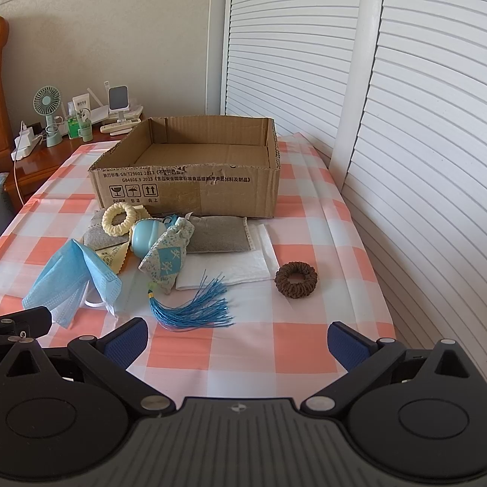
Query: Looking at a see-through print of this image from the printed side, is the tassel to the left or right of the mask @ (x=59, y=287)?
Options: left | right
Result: right
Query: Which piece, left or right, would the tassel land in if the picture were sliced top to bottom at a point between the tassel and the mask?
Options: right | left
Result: right
